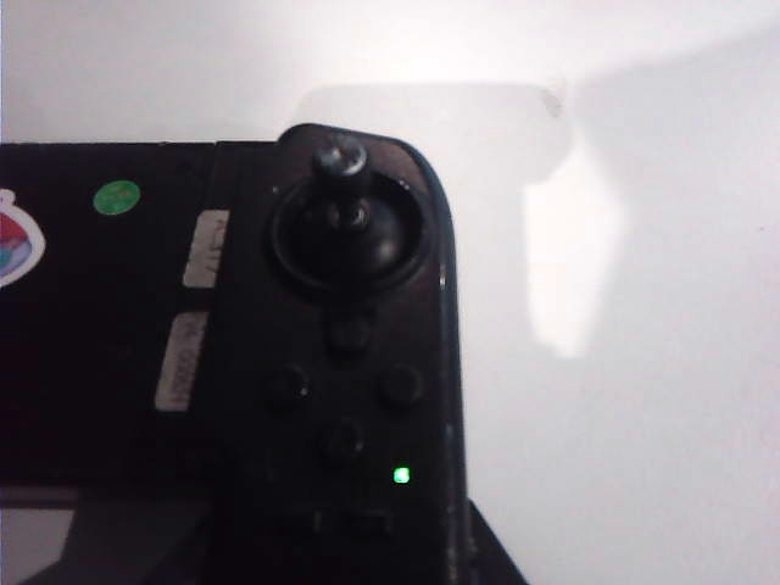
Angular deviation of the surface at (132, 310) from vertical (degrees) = 86
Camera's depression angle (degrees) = 63
